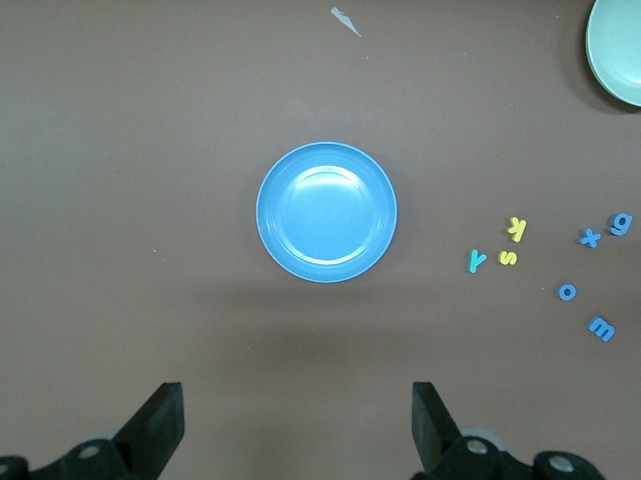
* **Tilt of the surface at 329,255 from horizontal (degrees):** 4°
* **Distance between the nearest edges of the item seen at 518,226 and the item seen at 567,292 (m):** 0.096 m
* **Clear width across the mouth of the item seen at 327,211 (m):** 0.185 m
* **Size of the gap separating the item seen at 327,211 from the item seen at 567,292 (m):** 0.269 m
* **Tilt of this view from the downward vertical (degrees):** 6°
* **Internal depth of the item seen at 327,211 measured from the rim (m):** 0.015 m
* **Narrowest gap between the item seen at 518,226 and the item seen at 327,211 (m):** 0.170 m
